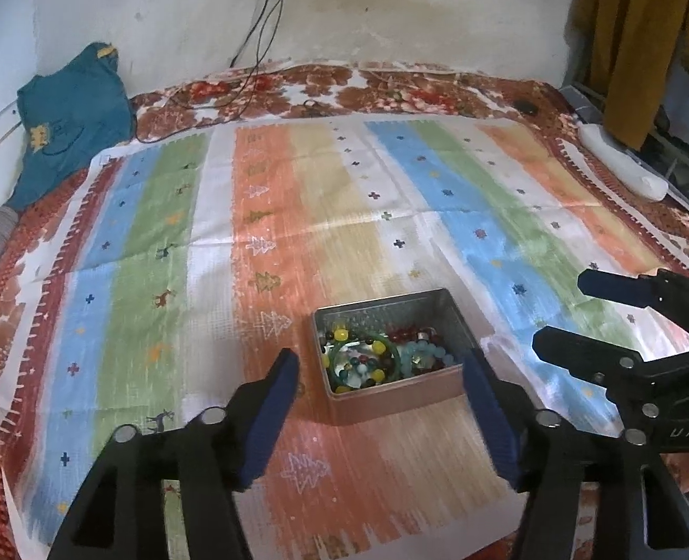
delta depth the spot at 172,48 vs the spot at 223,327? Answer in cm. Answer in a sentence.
That's about 38.7cm.
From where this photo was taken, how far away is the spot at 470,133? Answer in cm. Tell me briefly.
Depth: 76.0cm.
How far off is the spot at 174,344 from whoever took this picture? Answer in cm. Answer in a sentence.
It's about 32.4cm away.
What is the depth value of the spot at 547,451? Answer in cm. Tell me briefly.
About 5.6cm from the camera.
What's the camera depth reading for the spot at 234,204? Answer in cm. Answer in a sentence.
I'd estimate 49.6cm.
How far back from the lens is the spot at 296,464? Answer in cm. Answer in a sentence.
I'd say 25.1cm.
